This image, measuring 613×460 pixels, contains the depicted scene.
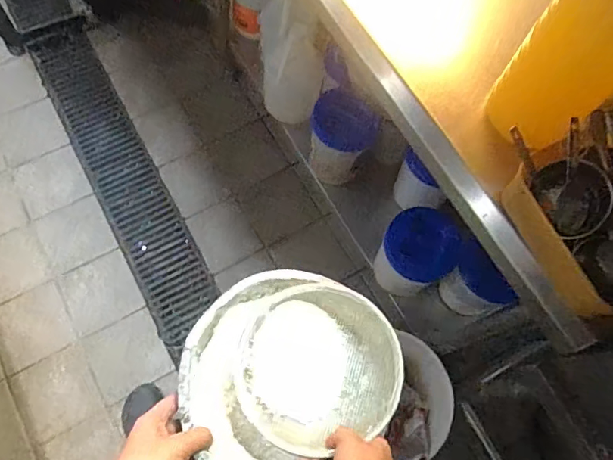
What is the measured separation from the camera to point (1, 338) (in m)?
1.394

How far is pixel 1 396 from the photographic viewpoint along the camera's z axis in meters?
1.337

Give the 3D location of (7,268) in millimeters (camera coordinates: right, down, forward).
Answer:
(-911, 119, 1463)

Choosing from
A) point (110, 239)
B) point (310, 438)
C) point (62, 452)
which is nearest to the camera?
point (310, 438)

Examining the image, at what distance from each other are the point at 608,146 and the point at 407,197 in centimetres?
76.6

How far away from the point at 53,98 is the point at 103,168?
0.347 meters

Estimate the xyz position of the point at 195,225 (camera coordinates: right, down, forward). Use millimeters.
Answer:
(-354, -16, 1536)

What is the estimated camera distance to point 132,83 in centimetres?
171.6

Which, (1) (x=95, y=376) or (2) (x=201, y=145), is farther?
(2) (x=201, y=145)

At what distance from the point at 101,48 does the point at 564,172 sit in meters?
1.736

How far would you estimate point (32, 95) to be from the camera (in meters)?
1.659

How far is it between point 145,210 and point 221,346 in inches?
41.67

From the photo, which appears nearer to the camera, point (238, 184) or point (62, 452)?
point (62, 452)

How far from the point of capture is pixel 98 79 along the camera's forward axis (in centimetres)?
173.4

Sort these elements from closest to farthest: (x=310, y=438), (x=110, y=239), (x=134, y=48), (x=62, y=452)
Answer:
1. (x=310, y=438)
2. (x=62, y=452)
3. (x=110, y=239)
4. (x=134, y=48)

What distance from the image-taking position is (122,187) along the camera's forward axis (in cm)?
157.9

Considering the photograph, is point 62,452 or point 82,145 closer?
point 62,452

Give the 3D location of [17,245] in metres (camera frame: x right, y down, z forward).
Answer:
(-0.897, 0.048, 1.489)

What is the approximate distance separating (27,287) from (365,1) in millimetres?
1265

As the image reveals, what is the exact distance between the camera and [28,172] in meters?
1.596

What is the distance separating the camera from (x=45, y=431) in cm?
130.5

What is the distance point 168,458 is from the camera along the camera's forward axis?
1.551 ft

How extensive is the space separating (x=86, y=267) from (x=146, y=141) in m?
0.465
